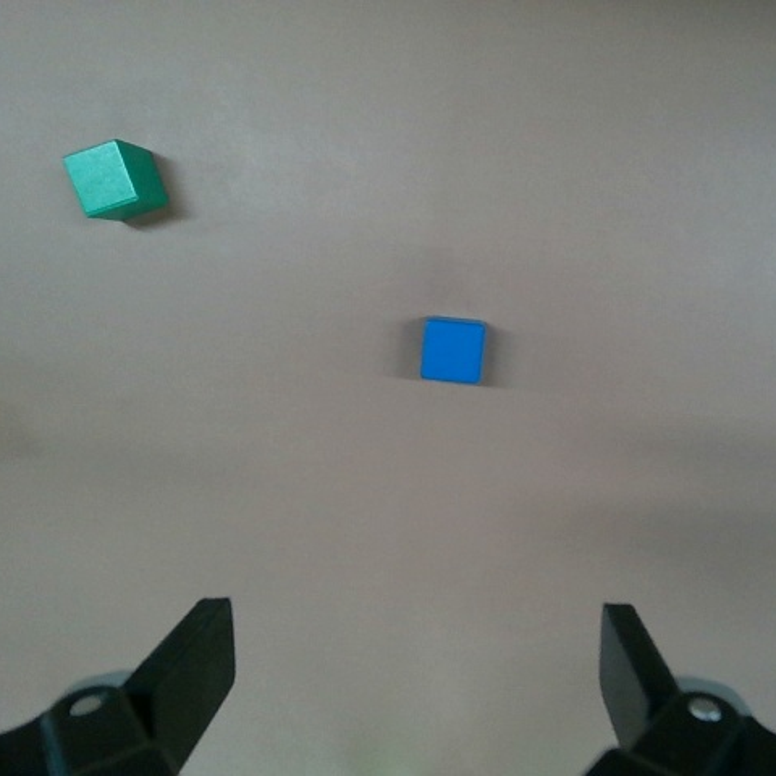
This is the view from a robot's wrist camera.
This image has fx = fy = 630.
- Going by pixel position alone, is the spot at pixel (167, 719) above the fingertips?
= no
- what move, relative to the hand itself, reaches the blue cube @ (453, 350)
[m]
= right 0.005, up 0.052, forward 0.357
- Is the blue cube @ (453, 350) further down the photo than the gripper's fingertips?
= no
